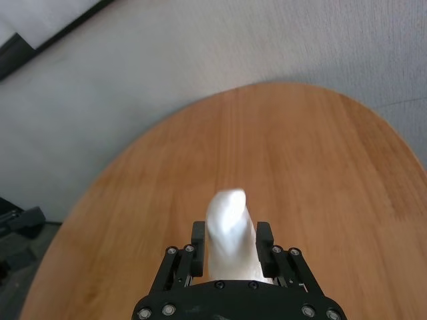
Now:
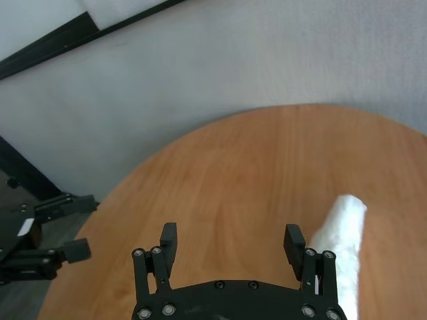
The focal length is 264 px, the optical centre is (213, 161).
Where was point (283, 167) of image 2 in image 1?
[227, 148]
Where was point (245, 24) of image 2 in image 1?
[169, 20]
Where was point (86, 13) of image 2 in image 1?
[16, 35]
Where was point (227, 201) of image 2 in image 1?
[179, 190]
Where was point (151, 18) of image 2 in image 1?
[81, 29]
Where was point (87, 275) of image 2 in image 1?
[58, 288]
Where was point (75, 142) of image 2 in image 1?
[43, 166]
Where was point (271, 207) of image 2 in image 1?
[217, 186]
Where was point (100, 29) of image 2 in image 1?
[34, 48]
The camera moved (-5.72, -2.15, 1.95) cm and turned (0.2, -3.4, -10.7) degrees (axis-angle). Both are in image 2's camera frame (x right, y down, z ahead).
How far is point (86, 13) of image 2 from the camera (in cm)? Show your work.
Match in image 1: (16, 35)
Lens distortion: small
Without the rotation = (16, 35) rotated by (-0.2, 3.4, 10.7) degrees = (65, 9)
Parallax in x = 65 − 86 = -21 px
Pixels from centre = 65 − 213 = -148 px
Depth = (focal length × move right − pixels from centre × move ahead) / parallax = (264 × (-5.72) − (-148) × 1.95) / (-21) = (-1510.08 − (-288.6)) / (-21) = -1221.48 / (-21) = 58.2 cm
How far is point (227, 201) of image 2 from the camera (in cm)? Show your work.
Match in image 1: (179, 190)
Lens distortion: small
Without the rotation = (179, 190) rotated by (-0.2, 3.4, 10.7) degrees = (190, 185)
Parallax in x = 190 − 227 = -37 px
Pixels from centre = 190 − 213 = -23 px
Depth = (focal length × move right − pixels from centre × move ahead) / parallax = (264 × (-5.72) − (-23) × 1.95) / (-37) = (-1510.08 − (-44.85)) / (-37) = -1465.23 / (-37) = 39.6 cm
